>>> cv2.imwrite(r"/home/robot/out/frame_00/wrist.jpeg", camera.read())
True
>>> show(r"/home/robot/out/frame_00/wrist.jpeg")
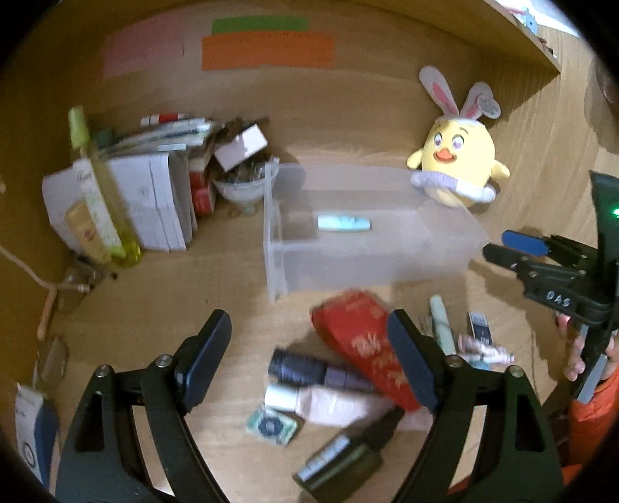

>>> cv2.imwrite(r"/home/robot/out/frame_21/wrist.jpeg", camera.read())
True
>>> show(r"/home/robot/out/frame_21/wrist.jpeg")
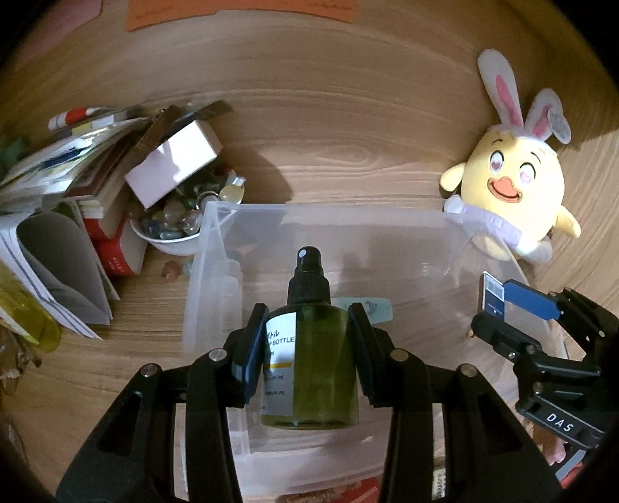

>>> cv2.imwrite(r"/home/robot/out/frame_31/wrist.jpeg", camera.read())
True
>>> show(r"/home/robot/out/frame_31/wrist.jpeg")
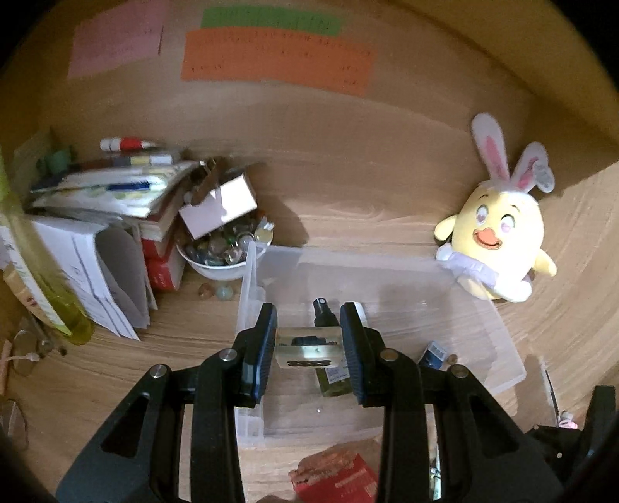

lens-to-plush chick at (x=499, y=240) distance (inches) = 10
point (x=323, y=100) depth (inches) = 9
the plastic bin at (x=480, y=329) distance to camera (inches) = 8
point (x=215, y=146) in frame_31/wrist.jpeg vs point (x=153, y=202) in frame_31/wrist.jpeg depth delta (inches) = 4
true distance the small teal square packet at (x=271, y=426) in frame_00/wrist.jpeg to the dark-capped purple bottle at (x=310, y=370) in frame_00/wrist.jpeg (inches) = 2
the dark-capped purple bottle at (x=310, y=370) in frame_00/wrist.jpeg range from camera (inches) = 7
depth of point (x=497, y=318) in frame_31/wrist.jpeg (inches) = 7
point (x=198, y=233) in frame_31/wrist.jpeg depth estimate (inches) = 8
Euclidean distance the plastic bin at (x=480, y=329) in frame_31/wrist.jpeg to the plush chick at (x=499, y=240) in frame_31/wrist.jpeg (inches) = 5
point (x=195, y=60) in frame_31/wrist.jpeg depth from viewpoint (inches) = 7
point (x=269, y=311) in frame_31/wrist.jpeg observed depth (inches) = 4
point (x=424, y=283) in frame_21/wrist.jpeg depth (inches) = 9
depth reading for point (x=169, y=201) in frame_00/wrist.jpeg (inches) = 9
